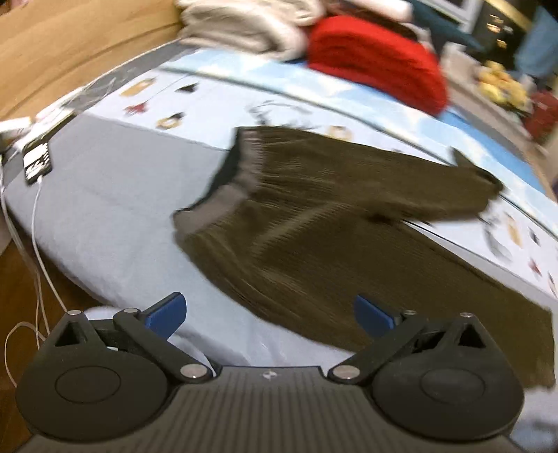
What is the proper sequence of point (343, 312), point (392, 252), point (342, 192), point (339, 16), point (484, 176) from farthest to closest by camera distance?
point (339, 16) > point (484, 176) > point (342, 192) > point (392, 252) > point (343, 312)

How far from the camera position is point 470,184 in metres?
0.550

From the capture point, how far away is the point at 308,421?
4.3 centimetres

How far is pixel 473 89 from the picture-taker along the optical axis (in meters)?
0.962

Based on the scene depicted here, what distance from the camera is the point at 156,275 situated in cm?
34.1

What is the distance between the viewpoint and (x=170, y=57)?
2.580ft

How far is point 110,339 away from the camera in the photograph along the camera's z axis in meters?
0.078

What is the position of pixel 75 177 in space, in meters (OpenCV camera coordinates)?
(-0.410, -0.115, 0.418)

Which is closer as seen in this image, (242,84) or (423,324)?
(423,324)

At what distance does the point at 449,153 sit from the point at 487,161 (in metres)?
0.269

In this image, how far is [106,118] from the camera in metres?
0.536

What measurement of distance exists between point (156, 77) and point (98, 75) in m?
0.265

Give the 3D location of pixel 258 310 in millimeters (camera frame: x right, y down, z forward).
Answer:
(-18, 102, 331)

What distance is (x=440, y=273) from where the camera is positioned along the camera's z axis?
0.409 m

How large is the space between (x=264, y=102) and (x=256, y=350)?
1.999 feet

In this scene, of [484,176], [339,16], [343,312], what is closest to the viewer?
[343,312]

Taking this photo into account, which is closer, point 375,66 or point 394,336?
point 394,336

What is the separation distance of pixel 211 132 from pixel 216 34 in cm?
65.3

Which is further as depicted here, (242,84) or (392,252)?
(242,84)

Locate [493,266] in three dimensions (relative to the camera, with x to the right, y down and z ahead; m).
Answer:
(0.527, 0.080, 0.451)

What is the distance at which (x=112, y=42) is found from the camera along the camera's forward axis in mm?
622

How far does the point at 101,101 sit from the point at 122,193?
0.437 meters

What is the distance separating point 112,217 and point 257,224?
250 mm
